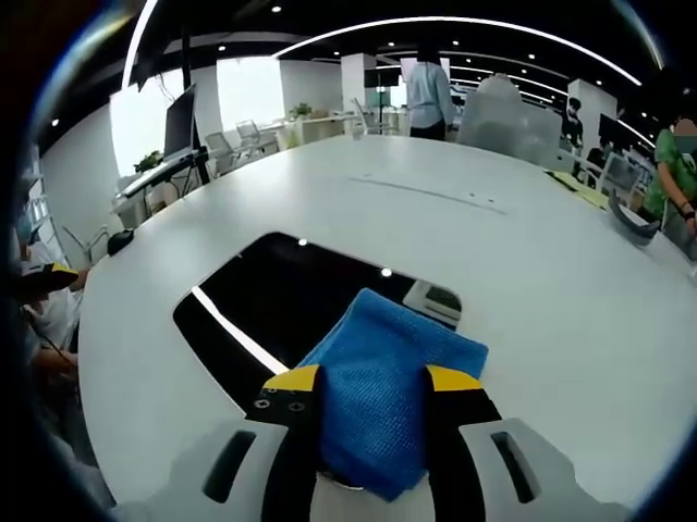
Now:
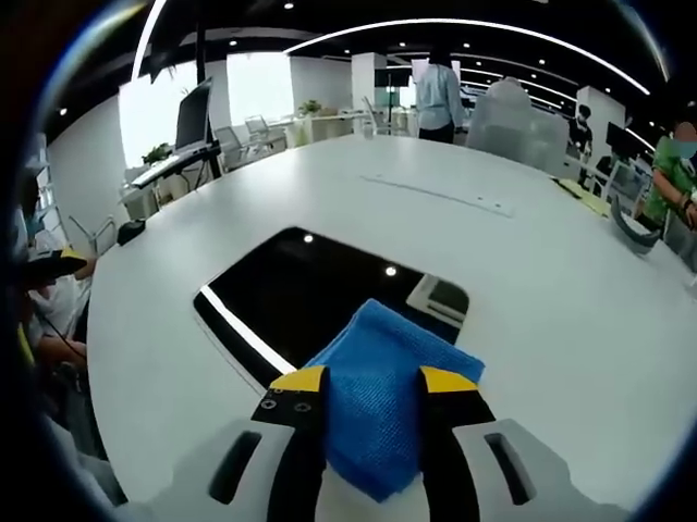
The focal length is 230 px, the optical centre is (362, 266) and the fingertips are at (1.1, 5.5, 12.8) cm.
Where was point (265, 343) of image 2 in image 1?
[258, 344]
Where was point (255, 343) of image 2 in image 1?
[248, 344]
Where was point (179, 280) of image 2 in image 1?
[166, 287]
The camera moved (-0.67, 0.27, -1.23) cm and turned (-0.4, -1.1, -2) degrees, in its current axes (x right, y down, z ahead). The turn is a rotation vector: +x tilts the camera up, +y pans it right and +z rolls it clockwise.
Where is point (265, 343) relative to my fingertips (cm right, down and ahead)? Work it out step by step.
In image 1: (258, 344)
Lens distortion: too large to triangulate
Estimated depth ≈ 15.7 cm
Right of the camera ≈ -7.4 cm
Down from the camera ≈ 5.9 cm
From the fingertips = (right, down, depth) − fingertips = (-7.4, 5.9, 15.7) − (1.1, 5.5, 12.8) = (-8.5, 0.4, 2.9) cm
Is that point where the fingertips would close? no
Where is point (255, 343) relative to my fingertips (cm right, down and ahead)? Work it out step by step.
In image 1: (248, 344)
Lens distortion: too large to triangulate
Estimated depth ≈ 15.6 cm
Right of the camera ≈ -8.2 cm
Down from the camera ≈ 5.9 cm
From the fingertips = (right, down, depth) − fingertips = (-8.2, 5.9, 15.6) − (1.1, 5.5, 12.8) = (-9.3, 0.4, 2.8) cm
Is that point where the fingertips would close? no
